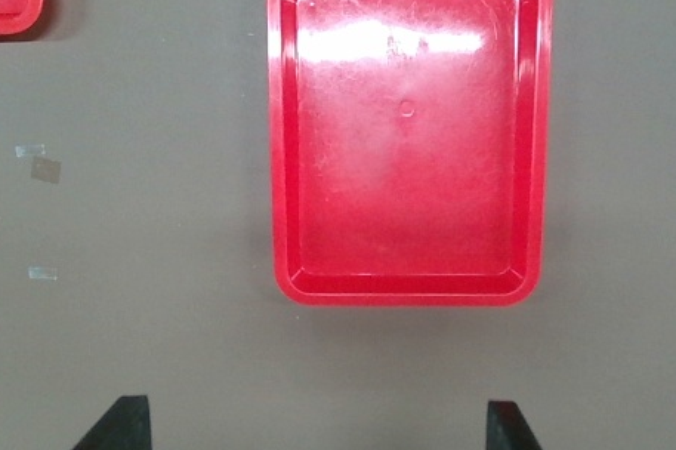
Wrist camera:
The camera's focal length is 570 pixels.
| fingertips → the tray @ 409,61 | 447 mm |
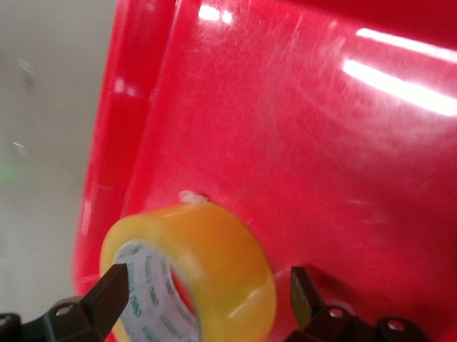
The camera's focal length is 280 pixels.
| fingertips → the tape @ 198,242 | 29 mm |
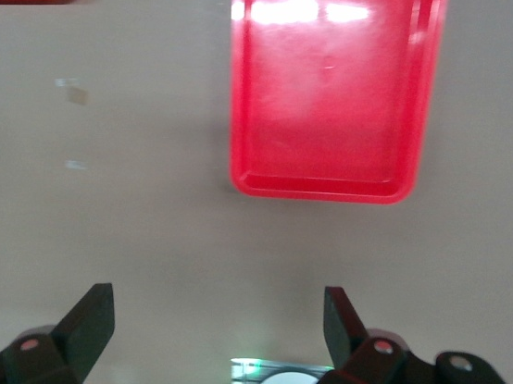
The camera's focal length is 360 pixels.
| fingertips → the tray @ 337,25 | 423 mm |
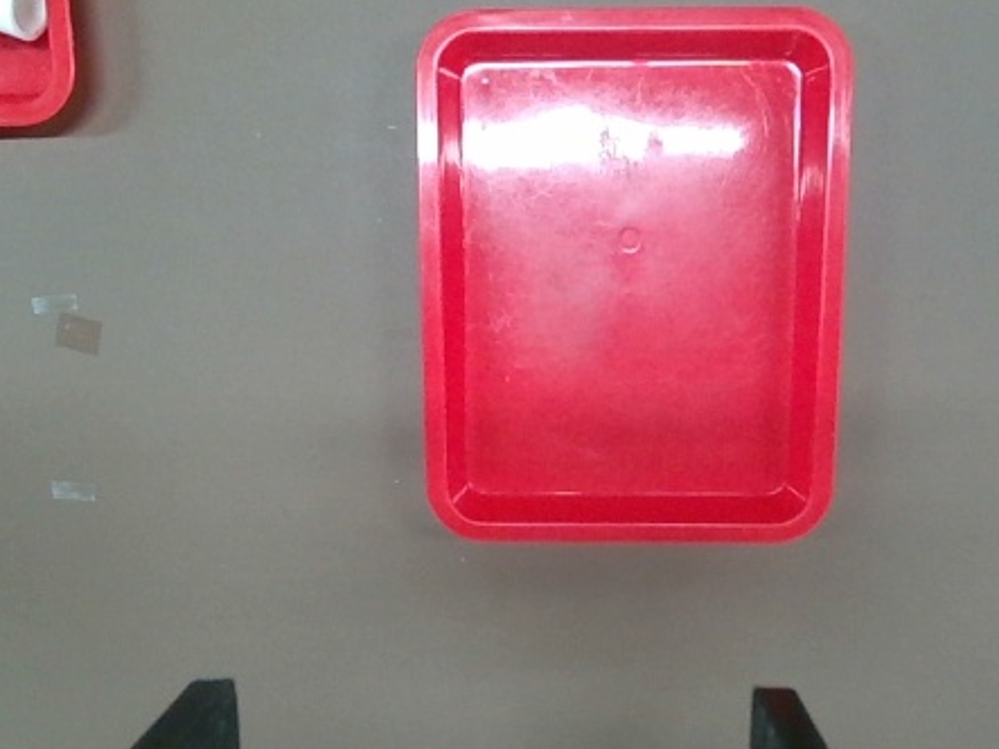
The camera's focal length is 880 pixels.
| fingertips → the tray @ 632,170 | 447 mm |
